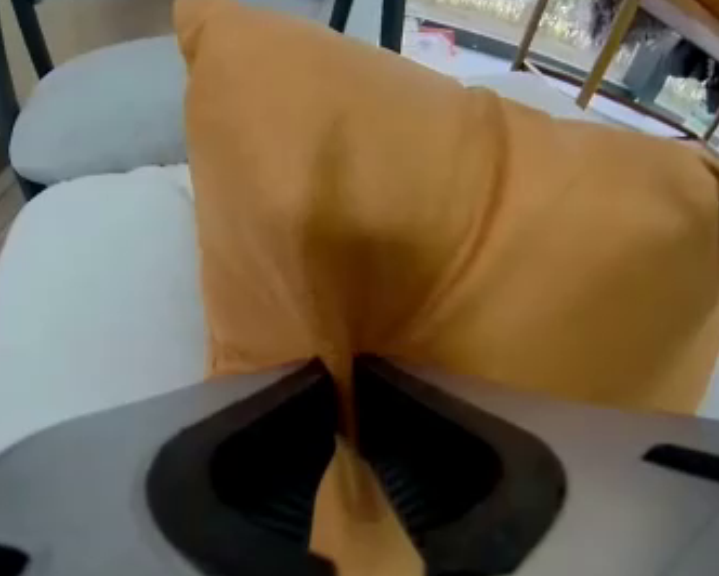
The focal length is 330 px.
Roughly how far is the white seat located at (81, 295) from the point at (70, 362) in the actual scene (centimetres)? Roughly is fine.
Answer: ~5 cm
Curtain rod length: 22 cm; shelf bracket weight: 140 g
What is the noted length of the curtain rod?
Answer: 22 cm
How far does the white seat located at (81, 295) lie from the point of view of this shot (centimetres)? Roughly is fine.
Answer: ~18 cm
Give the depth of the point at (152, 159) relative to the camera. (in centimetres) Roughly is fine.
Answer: ~21 cm
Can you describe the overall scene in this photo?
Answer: A gripper with black-tipped jaws is pinching the fabric of an orange cushion. The cushion rests on pale padded seating, with dark legs or posts behind it. Wooden bars and a bright window-like area are visible toward the top right.
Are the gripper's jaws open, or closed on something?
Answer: Closed on something
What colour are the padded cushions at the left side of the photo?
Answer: White or pale grey
